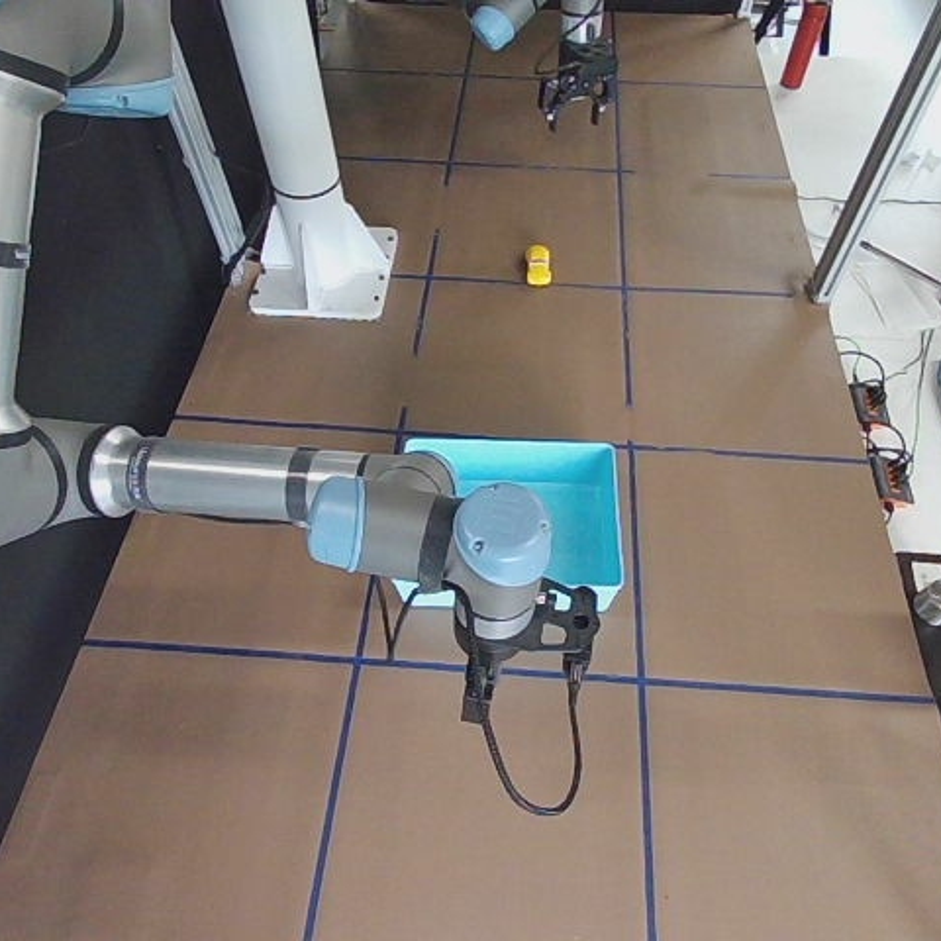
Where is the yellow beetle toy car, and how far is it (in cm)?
(538, 255), 147.5 cm
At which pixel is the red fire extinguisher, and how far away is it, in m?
(794, 73), 2.086 m
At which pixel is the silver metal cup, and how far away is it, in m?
(936, 602), 1.083 m
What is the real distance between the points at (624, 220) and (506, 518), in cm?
121.7
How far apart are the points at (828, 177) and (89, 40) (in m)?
1.776
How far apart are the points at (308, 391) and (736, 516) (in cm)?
76.9
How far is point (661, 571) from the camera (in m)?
1.102
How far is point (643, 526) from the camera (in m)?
1.148
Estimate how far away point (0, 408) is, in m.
0.612
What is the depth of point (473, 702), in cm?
69.7
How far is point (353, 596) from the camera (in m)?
1.077
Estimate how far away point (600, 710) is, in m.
0.983
